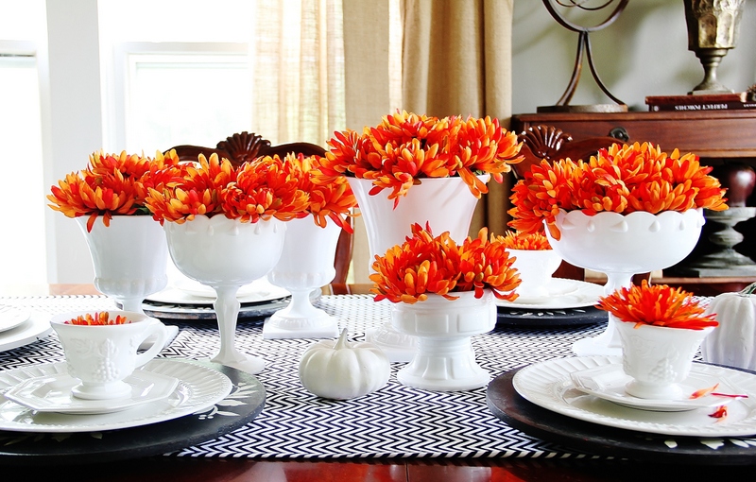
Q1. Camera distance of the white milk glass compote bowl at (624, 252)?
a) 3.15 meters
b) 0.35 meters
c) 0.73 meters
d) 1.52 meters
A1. d

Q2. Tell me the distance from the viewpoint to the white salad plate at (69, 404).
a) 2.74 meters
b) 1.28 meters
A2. b

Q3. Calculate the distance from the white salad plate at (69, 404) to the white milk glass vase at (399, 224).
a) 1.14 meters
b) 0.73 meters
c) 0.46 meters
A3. c

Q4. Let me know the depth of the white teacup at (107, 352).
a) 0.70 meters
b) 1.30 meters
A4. b

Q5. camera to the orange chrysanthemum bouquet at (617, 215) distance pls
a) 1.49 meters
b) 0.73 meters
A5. a

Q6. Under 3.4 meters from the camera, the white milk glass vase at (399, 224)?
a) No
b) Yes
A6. b

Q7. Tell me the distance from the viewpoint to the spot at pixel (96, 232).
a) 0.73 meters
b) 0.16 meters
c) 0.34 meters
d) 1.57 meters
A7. d

